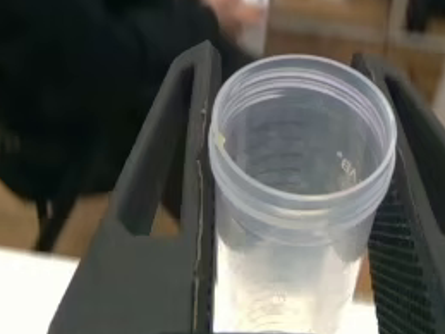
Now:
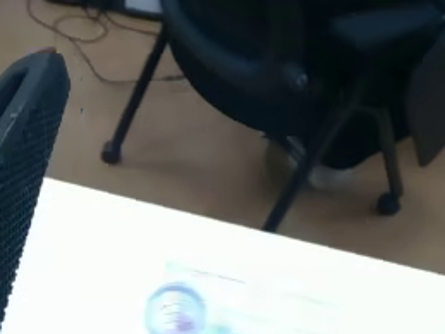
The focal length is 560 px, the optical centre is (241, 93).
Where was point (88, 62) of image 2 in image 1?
hidden
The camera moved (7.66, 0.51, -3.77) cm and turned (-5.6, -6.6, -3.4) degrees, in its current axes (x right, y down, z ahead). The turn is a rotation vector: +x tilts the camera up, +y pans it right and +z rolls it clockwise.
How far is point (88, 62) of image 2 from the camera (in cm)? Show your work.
Same point in image 1: hidden, so can't triangulate
Depth: about 186.7 cm
